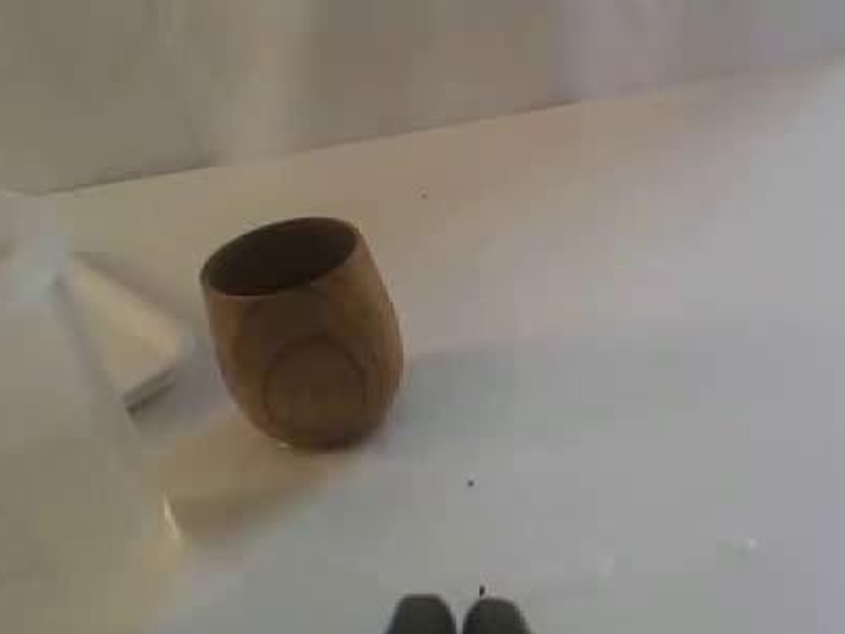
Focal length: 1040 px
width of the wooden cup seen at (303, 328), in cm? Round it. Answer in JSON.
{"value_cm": 8}
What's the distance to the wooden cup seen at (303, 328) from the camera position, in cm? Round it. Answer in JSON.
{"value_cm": 42}
